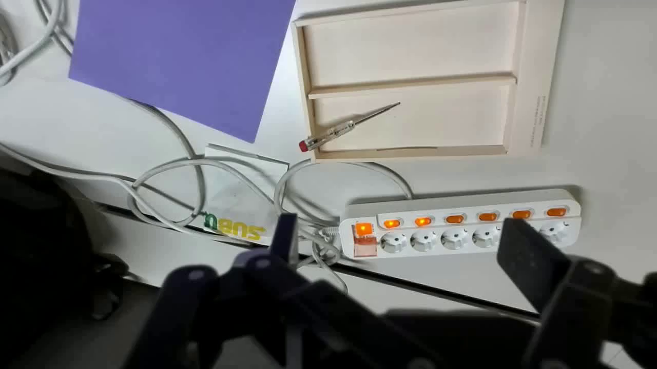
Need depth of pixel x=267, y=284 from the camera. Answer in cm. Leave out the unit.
10.5
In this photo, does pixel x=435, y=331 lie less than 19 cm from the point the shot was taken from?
yes
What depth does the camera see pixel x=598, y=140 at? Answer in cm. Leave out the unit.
46.7
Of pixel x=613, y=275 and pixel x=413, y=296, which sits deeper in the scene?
pixel x=413, y=296
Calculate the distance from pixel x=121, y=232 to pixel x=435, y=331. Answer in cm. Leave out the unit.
70.9
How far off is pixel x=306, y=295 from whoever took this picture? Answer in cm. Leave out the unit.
9.3
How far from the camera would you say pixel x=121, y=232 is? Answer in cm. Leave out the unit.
67.4
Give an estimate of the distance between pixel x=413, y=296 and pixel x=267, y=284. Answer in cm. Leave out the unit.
58.4
